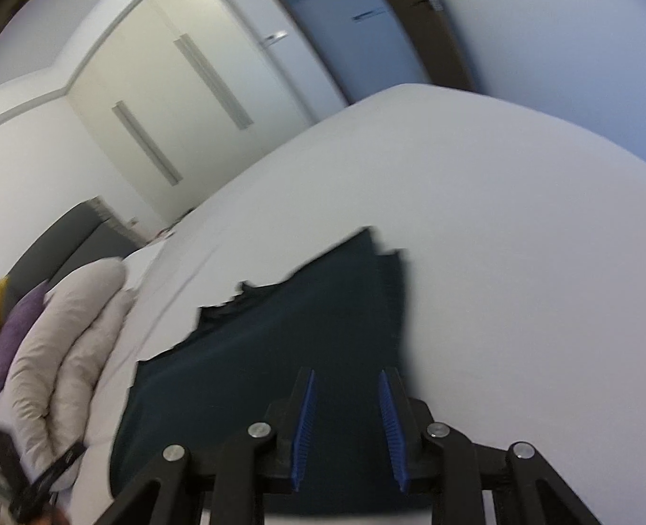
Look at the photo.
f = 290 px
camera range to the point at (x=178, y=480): 5.1 centimeters
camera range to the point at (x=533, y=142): 30.0 centimeters
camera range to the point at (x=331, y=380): 21.5 centimeters
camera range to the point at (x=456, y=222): 29.3 centimeters
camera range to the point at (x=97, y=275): 92.2 centimeters
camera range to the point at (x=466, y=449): 5.7 centimeters
